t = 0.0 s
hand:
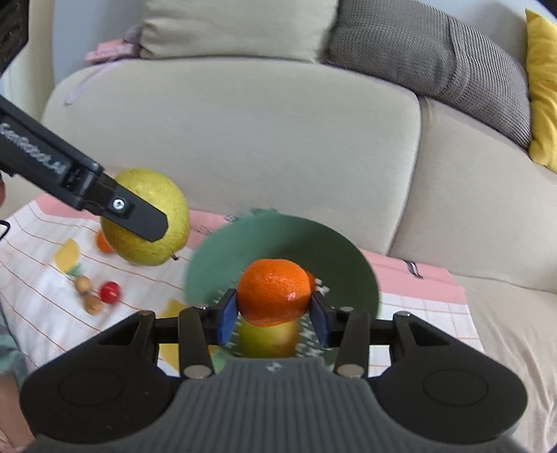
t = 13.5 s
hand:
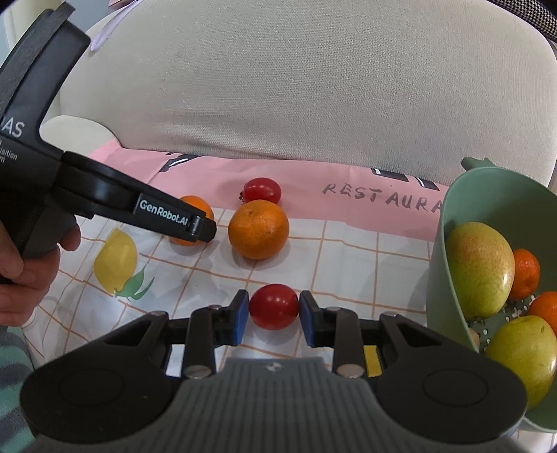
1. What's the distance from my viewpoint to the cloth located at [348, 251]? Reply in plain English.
The range from the camera to the cloth located at [348, 251] is 20 centimeters.
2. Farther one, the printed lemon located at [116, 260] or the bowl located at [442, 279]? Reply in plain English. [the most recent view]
From the camera's viewpoint, the farther of the printed lemon located at [116, 260] and the bowl located at [442, 279] is the printed lemon.
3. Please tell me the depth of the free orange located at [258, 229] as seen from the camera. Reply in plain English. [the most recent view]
The free orange located at [258, 229] sits 19 centimeters from the camera.
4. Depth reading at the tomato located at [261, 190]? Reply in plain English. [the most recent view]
The tomato located at [261, 190] has a depth from the camera of 23 centimeters.
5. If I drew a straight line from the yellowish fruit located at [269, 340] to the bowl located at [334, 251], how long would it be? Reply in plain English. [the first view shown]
A string stretched from the yellowish fruit located at [269, 340] to the bowl located at [334, 251] would measure 14 centimeters.
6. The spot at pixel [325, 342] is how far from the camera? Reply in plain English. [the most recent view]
The camera sees the spot at pixel [325, 342] at a depth of 9 centimeters.
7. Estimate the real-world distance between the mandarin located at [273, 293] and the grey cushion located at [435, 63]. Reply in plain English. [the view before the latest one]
The segment joining the mandarin located at [273, 293] and the grey cushion located at [435, 63] has a length of 49 centimeters.
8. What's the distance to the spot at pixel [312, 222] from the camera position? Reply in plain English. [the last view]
Measured from the camera, the spot at pixel [312, 222] is 23 centimeters away.
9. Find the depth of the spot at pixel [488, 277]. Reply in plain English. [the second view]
The distance between the camera and the spot at pixel [488, 277] comes out to 12 centimeters.
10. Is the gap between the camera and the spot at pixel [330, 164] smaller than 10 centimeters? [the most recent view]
No
